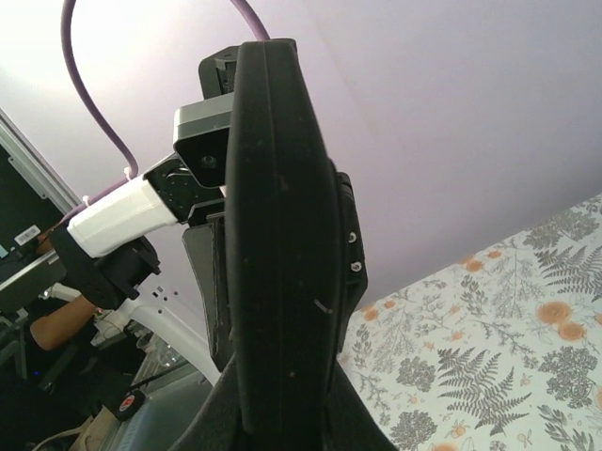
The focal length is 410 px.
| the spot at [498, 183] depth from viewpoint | 76.1 centimetres |
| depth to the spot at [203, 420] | 6.1 centimetres |
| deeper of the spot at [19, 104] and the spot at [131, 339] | the spot at [131, 339] |
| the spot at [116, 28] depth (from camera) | 66.1 centimetres |
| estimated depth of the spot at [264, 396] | 6.0 centimetres |
